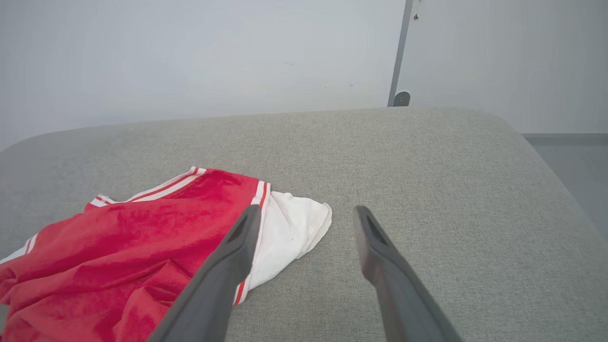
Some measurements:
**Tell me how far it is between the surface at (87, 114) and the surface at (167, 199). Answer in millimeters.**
647 millimeters.

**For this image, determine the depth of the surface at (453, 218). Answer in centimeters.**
26.9 centimeters.

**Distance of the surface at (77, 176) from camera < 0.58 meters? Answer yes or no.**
Yes.

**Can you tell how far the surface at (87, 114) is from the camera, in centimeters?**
66.8 centimeters.

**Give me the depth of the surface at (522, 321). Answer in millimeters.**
197 millimeters.

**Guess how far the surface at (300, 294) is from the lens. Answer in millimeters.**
229 millimeters.

